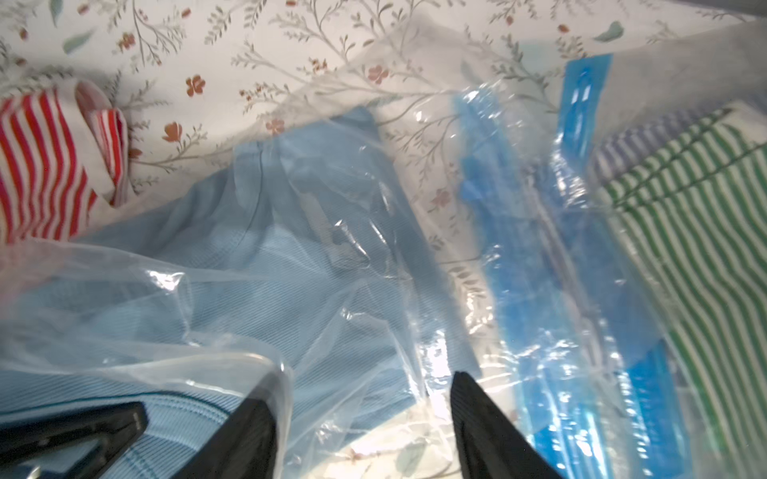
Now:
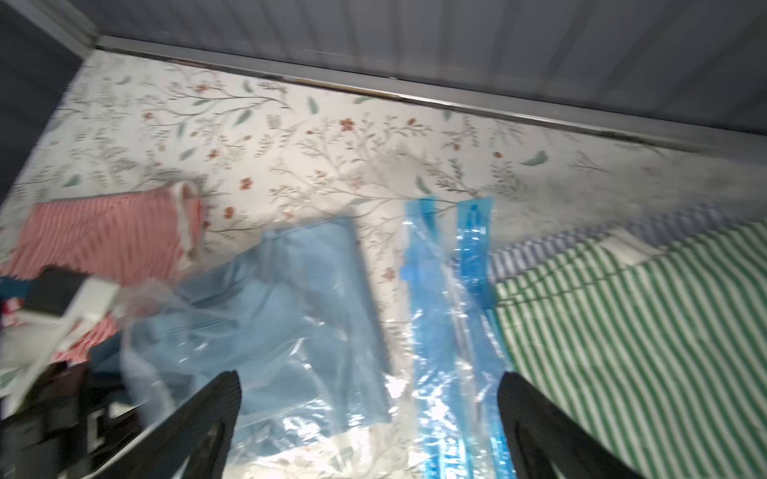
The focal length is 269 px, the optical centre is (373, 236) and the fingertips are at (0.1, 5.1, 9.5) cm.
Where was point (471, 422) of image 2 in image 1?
[594, 371]
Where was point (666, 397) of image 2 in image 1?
out of view
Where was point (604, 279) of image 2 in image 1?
[732, 164]
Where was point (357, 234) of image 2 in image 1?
[388, 147]
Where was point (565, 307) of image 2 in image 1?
[691, 206]
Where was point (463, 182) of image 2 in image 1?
[524, 66]
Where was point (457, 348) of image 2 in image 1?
[557, 280]
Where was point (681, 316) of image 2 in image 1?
out of view
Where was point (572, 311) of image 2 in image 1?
[699, 210]
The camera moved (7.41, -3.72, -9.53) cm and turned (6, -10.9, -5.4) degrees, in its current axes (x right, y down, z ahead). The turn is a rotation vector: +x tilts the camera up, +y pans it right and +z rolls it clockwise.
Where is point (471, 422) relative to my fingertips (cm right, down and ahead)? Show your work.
Match in image 1: (594, 371)
Lens distortion: small
Without the rotation = (594, 371) rotated by (-6, 10.9, 5.4) degrees = (700, 473)
Parallax in x = 700 - 471 = 229 px
Pixels from centre = 700 - 373 = 327 px
Depth = (focal length * move right - pixels from centre * move ahead) / parallax = (269 * 7.41 - 327 * (-9.53)) / 229 = (1993.29 - (-3116.31)) / 229 = 5109.6 / 229 = 22.3 cm
Right of the camera ≈ 8.2 cm
Down from the camera ≈ 14.5 cm
From the fingertips = (right, down, depth) - fingertips = (8.2, 14.5, 22.3) - (0.1, 5.1, 9.5) = (8.1, 9.4, 12.8) cm
Between the fingers? no
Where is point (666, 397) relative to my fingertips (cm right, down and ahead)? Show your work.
Match in image 1: out of view, so can't triangulate
Estimated depth ≈ 19.8 cm
Right of the camera ≈ 21.7 cm
Down from the camera ≈ 11.1 cm
From the fingertips = (right, down, depth) - fingertips = (21.7, 11.1, 19.8) - (0.1, 5.1, 9.5) = (21.6, 6.0, 10.3) cm
Between the fingers? no
